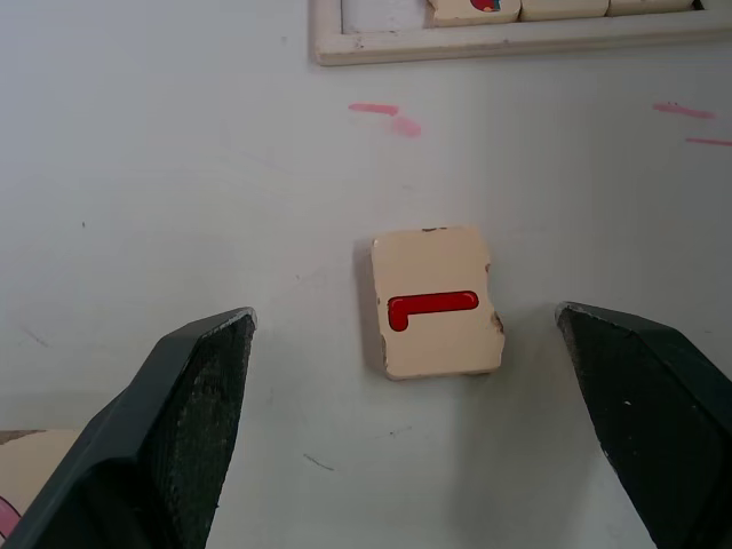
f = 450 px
Q: More than 2 inches wide: is that true of the tile at (440, 328)? (yes/no)
A: No.
Q: how far away is the tile at (440, 328) from the camera in this shot
A: 4.0 inches.
